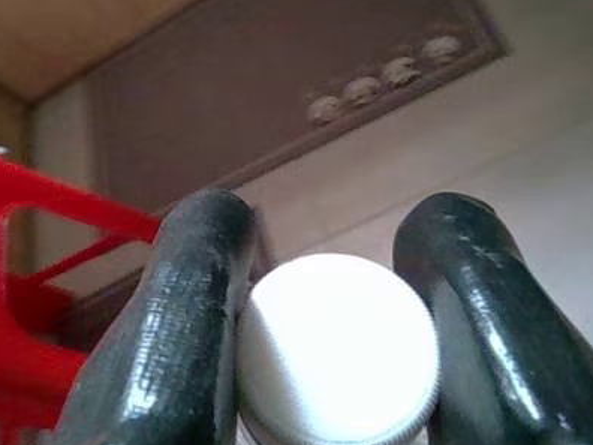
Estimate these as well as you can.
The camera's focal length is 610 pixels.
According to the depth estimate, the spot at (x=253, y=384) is 7 cm from the camera.
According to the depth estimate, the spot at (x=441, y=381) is 7 cm from the camera.
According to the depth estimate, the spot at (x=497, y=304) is 7 cm from the camera.
